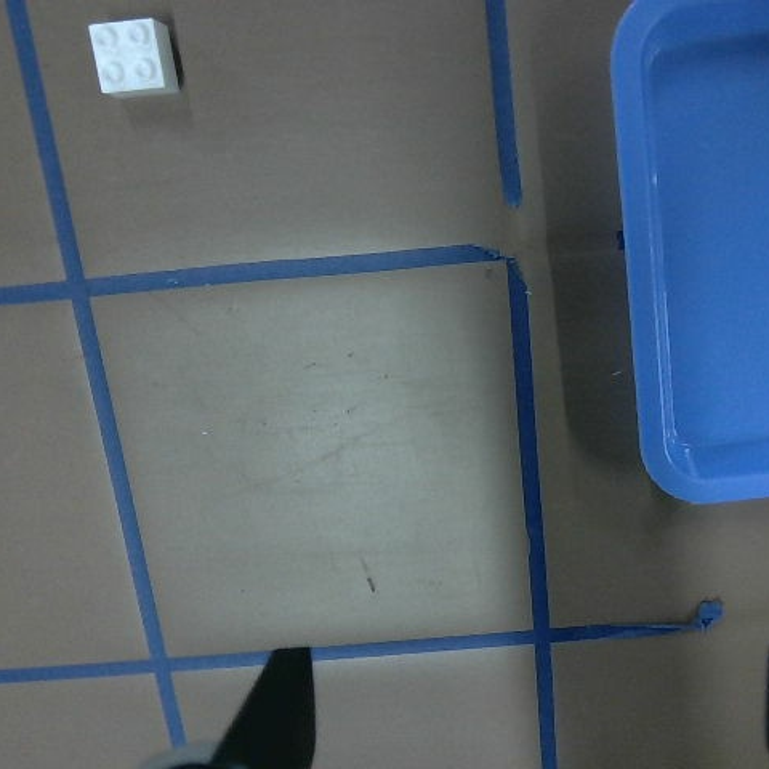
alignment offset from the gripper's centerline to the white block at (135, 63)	left by 186 mm / up by 192 mm
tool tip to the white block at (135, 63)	348 mm
